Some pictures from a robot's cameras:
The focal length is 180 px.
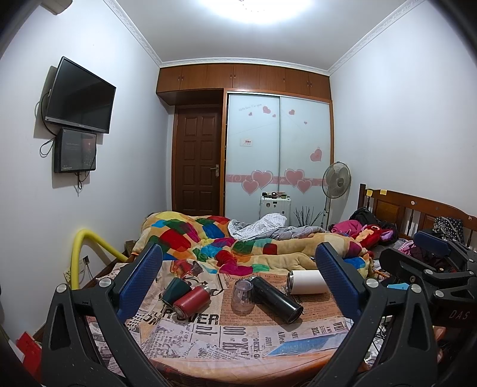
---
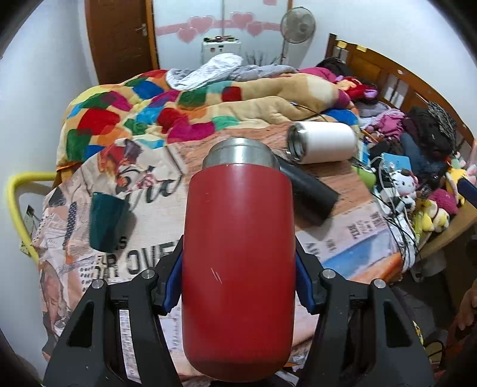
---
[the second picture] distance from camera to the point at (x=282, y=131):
55 cm
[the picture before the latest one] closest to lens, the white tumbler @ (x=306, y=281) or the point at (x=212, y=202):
The white tumbler @ (x=306, y=281)
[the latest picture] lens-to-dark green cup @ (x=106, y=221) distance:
22 cm
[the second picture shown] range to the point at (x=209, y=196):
8 cm
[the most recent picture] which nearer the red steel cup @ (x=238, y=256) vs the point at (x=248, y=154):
The red steel cup @ (x=238, y=256)
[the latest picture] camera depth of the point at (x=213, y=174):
8 cm
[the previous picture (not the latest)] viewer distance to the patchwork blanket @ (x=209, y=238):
119 cm
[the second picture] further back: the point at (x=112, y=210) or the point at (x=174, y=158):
The point at (x=174, y=158)
